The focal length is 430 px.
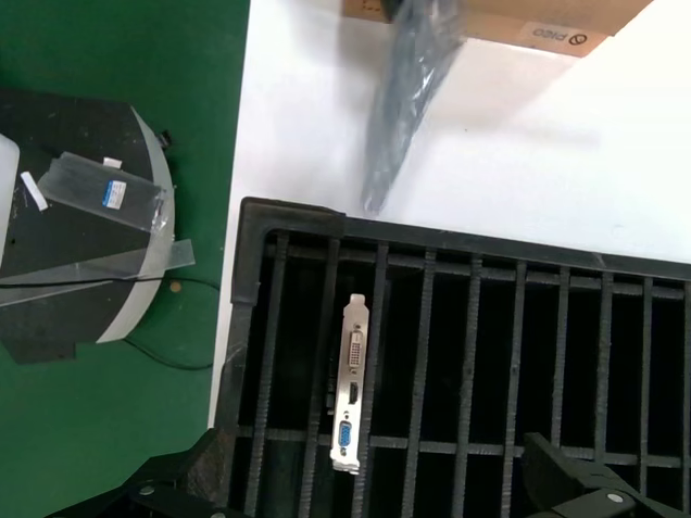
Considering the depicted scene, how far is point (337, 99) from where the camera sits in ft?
1.542

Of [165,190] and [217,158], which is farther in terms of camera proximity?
[217,158]

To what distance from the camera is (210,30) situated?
1.163 meters

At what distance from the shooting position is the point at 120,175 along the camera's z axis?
86.0 centimetres

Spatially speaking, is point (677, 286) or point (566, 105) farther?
point (566, 105)

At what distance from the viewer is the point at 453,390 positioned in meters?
0.351

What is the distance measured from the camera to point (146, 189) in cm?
86.4

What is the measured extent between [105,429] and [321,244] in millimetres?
1007

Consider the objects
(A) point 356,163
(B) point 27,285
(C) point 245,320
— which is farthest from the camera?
(B) point 27,285

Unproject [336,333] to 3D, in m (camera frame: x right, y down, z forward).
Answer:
(-0.007, 0.057, 0.326)

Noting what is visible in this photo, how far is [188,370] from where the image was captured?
1066 mm

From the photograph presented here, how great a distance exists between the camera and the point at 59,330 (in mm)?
811

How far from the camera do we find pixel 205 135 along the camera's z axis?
113.0 centimetres

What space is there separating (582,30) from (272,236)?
16.90 inches

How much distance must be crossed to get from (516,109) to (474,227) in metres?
0.155

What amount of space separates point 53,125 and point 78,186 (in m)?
0.141

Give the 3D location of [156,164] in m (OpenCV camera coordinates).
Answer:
(-0.403, -0.202, 0.908)

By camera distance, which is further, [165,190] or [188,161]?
[188,161]

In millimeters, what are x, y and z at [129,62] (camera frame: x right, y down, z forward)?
(-575, -525, 1129)

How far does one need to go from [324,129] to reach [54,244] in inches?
26.16

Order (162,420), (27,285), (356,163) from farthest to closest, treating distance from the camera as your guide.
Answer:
1. (162,420)
2. (27,285)
3. (356,163)

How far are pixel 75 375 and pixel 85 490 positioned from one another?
276 mm

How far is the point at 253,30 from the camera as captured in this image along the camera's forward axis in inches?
18.32
